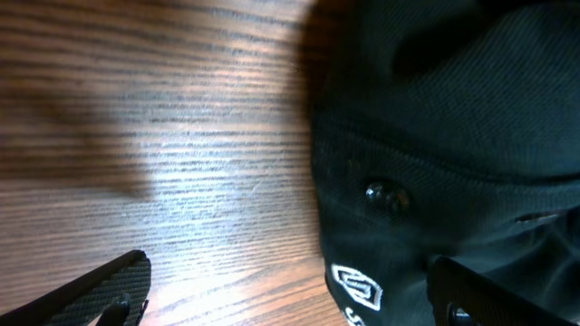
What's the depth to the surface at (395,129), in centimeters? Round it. 8 centimeters.
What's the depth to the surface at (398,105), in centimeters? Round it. 8 centimeters.
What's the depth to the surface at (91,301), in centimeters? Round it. 7 centimeters.
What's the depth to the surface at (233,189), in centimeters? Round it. 12 centimeters.
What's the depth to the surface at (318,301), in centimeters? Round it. 19 centimeters.
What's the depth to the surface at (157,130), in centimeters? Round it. 10 centimeters.
